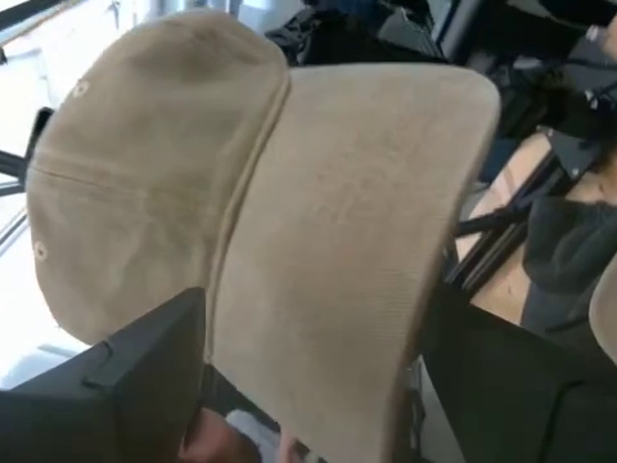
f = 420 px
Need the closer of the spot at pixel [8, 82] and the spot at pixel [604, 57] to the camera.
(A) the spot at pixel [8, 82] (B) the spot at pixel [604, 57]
B
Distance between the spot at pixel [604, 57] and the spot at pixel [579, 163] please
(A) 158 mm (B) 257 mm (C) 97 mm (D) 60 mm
A
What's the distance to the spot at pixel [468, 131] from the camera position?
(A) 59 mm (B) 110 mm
B
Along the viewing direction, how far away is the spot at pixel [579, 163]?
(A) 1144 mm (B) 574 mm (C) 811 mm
B
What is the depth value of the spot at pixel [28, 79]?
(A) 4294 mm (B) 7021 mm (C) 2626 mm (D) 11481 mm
C
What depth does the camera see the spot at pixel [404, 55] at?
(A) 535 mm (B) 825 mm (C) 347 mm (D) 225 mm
A
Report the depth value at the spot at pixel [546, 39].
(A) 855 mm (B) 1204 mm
A
